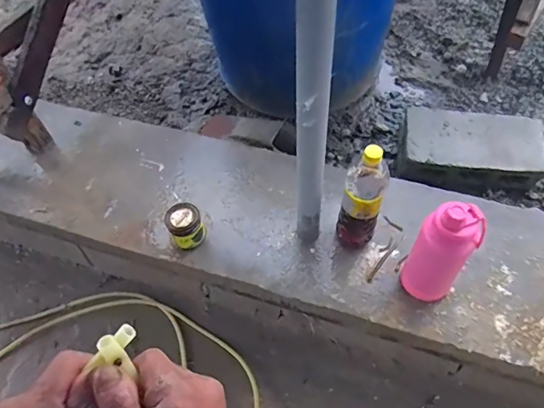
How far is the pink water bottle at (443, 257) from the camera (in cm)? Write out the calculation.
Edge pixels: (472, 203), (410, 295)
Real size ≈ 19.5 cm
Apparent size = √((472 − 410)² + (295 − 203)²) = 111 px
Focal length ≈ 460 px
Distance = focal length × real size ÷ apparent size = 460 × 19.5 ÷ 111 = 80.8 cm
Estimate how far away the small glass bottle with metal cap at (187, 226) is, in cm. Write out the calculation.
Edge pixels: (174, 204), (196, 247)
Real size ≈ 10.2 cm
Apparent size = √((196 − 174)² + (247 − 204)²) = 48 px
Distance = focal length × real size ÷ apparent size = 460 × 10.2 ÷ 48 = 97.8 cm
